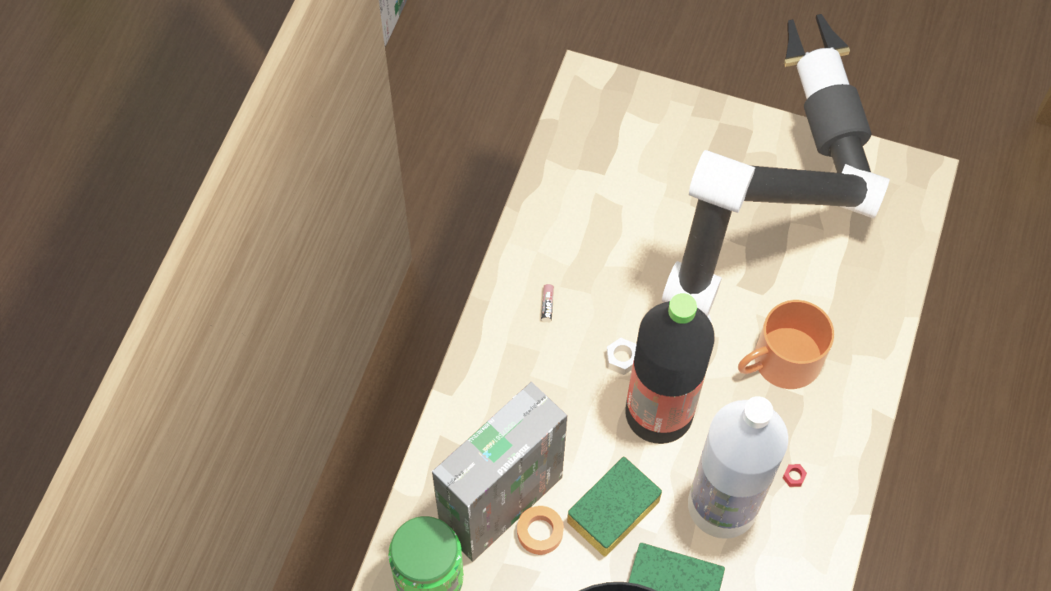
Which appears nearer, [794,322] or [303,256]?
[794,322]

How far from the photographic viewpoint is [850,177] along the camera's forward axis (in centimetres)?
191.6

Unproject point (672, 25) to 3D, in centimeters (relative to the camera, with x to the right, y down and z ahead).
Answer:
(31.7, -58.1, 327.3)

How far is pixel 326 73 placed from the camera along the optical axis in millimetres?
2136

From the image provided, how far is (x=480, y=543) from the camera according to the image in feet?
6.000

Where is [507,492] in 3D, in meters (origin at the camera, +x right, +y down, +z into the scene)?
(-0.020, 0.229, 1.761)

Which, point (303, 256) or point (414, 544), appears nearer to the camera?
point (414, 544)

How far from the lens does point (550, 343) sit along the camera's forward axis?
6.547ft

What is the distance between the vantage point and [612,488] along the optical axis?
6.116 feet

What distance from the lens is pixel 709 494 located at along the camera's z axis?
5.820 feet

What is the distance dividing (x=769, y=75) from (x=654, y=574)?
1.644 m

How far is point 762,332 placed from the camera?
1926 millimetres

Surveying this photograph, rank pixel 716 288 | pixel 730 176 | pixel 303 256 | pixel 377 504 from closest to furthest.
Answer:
pixel 730 176
pixel 716 288
pixel 303 256
pixel 377 504

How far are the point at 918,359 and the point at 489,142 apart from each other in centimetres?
96.2

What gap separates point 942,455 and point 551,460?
4.183 ft

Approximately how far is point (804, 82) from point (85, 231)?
1618mm

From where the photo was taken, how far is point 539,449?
1.733 m
